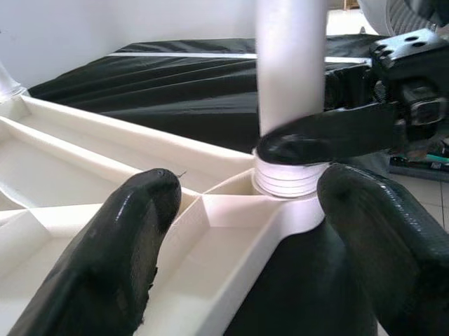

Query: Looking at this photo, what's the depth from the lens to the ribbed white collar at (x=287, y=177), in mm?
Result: 181 mm, roughly.
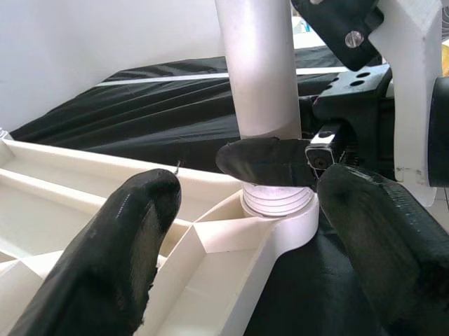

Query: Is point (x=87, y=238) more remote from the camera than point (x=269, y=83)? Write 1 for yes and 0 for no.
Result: 0
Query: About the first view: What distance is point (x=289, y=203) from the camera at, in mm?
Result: Around 189 mm.
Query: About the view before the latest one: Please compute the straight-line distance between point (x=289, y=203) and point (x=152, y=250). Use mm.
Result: I get 128 mm.
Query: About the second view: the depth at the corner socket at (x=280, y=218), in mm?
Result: 192 mm, roughly.
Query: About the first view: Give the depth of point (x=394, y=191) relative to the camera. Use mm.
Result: Roughly 70 mm.
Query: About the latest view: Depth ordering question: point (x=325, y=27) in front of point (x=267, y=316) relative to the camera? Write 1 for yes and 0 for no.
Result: 1
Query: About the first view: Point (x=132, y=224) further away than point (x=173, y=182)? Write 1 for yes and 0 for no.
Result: 0
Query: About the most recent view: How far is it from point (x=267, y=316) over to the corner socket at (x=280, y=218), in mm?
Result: Just about 62 mm.
